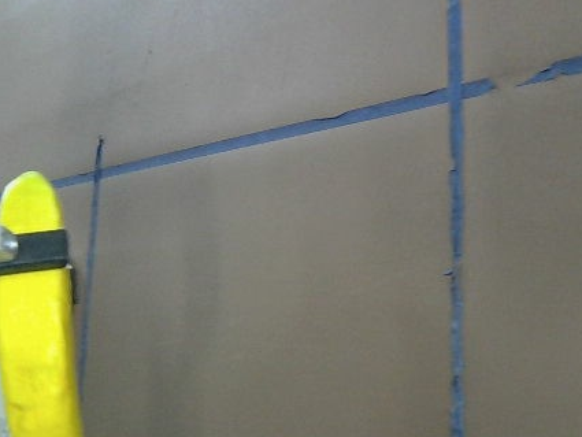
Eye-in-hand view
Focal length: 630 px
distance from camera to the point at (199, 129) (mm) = 554
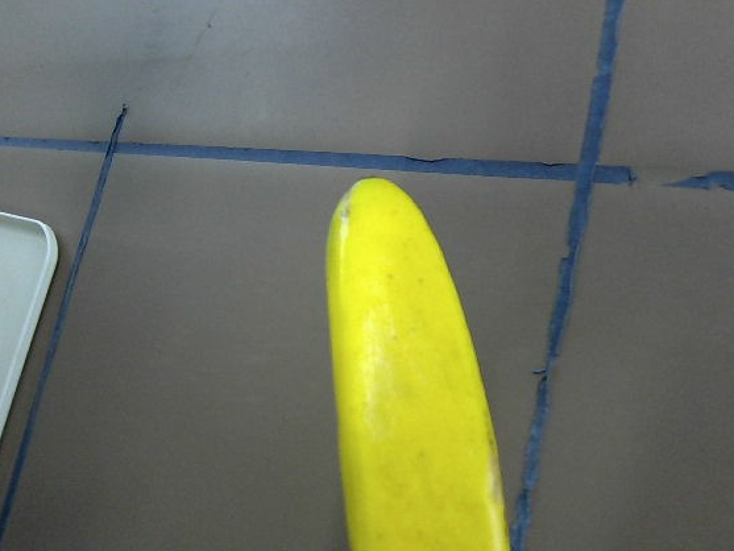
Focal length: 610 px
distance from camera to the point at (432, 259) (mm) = 170
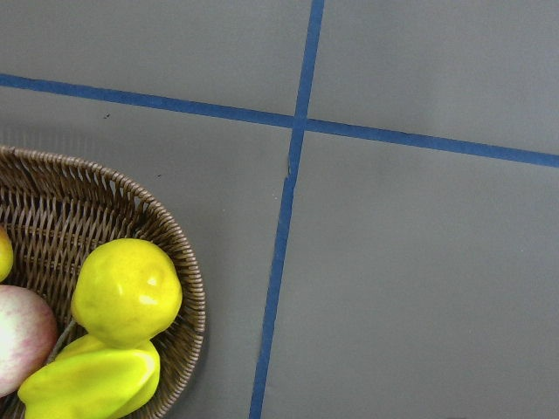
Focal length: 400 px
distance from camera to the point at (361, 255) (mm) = 341
